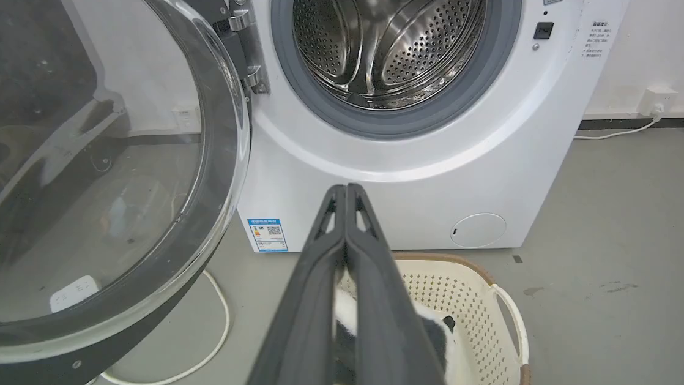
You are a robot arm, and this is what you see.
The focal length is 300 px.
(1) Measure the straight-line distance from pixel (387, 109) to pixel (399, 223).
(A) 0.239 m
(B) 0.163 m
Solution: A
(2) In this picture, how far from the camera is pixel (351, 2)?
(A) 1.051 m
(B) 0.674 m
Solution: B
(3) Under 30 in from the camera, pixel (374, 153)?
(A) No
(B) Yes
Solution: B
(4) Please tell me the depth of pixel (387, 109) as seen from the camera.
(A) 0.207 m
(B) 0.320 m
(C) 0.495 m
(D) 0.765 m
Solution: C
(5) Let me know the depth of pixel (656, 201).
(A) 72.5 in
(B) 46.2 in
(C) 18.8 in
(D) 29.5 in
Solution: D
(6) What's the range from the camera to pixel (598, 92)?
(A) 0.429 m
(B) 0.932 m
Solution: B
